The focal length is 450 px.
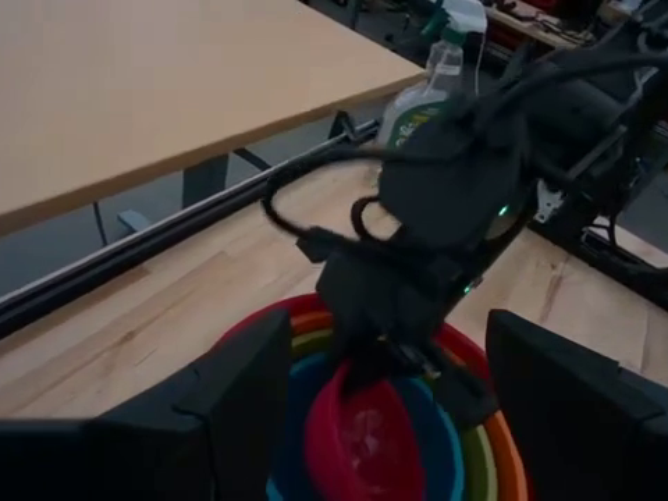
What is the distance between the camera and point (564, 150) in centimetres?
26.4

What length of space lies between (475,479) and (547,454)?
27.9cm

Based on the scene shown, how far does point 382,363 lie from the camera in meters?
0.308

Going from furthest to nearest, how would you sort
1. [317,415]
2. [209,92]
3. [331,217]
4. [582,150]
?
[209,92] → [331,217] → [317,415] → [582,150]

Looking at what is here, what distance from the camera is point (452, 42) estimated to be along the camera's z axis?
2.044 feet

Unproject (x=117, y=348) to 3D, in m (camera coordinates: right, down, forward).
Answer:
(-0.192, 0.088, 0.410)

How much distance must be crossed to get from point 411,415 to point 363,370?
72mm

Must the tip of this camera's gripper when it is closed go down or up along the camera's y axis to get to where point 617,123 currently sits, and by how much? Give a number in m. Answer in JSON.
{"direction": "up", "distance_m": 0.098}

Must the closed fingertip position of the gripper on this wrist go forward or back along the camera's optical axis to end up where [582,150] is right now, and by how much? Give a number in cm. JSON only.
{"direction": "forward", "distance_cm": 15.4}

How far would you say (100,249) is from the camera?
0.467m

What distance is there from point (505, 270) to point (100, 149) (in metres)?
0.567

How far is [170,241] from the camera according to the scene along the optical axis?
1.680 feet

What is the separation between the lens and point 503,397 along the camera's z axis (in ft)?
0.314

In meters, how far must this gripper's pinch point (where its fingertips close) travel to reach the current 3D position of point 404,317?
0.157

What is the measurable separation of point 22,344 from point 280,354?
15.59 inches

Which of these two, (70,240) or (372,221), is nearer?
(70,240)

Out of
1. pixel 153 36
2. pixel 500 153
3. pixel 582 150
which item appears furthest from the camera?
pixel 153 36

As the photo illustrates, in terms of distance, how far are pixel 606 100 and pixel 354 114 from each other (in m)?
0.641

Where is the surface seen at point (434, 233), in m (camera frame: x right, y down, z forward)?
(0.052, -0.009, 0.230)

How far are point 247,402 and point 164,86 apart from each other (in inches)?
28.22

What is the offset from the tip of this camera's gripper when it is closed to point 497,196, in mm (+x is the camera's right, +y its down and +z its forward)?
(63, -46, 106)

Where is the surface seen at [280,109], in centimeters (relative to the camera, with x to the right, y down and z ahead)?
(-8.7, -23.1, 74.5)

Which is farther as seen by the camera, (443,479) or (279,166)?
(279,166)

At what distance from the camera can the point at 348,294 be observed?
29.1cm

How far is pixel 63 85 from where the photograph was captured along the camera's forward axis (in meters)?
0.620

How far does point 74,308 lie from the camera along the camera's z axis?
0.427 meters

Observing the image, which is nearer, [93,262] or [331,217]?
[93,262]
